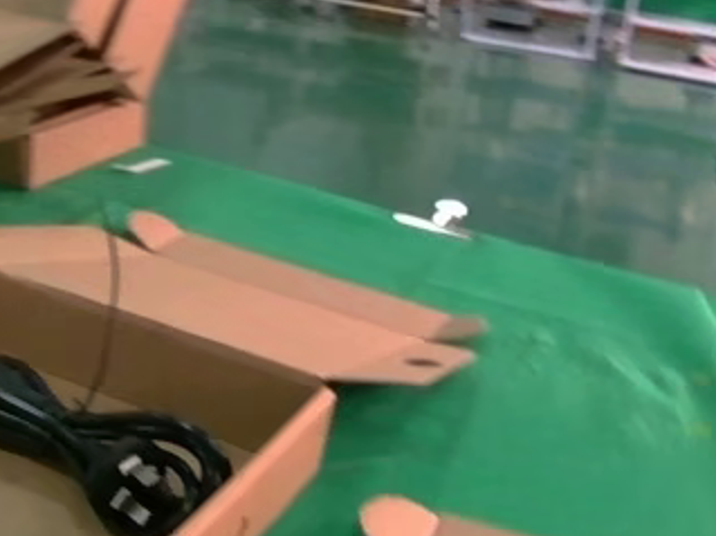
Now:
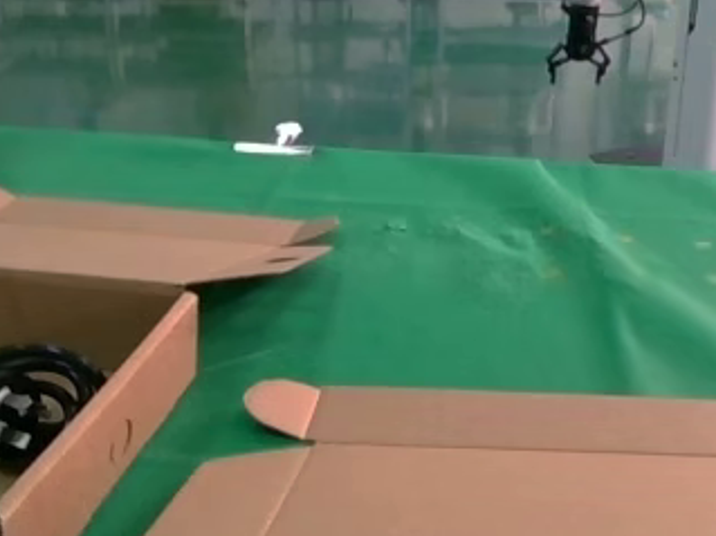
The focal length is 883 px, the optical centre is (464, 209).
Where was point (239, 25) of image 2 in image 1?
[416, 68]
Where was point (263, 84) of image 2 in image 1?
[429, 129]
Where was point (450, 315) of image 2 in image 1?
[585, 457]
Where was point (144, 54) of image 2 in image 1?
[324, 81]
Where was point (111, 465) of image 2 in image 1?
out of view
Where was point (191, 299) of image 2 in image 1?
[329, 397]
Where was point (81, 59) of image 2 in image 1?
[267, 76]
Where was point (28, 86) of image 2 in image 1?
[215, 94]
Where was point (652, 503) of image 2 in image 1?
out of view
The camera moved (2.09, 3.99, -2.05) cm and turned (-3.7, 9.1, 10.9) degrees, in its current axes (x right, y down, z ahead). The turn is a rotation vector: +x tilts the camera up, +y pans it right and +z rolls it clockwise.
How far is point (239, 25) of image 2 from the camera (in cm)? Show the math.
Same point in image 1: (416, 68)
Lens distortion: small
Corrected for the turn = (416, 68) rotated by (3.7, -9.1, -10.9) degrees = (240, 31)
Shift in y = 31 - 25 = 6 px, too small to triangulate
Estimated depth ≈ 499.9 cm
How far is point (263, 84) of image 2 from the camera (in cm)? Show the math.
Same point in image 1: (429, 129)
Lens distortion: small
Corrected for the turn = (429, 129) rotated by (3.7, -9.1, -10.9) degrees = (266, 91)
Shift in y = 91 - 84 = 7 px, too small to triangulate
Estimated depth ≈ 395.0 cm
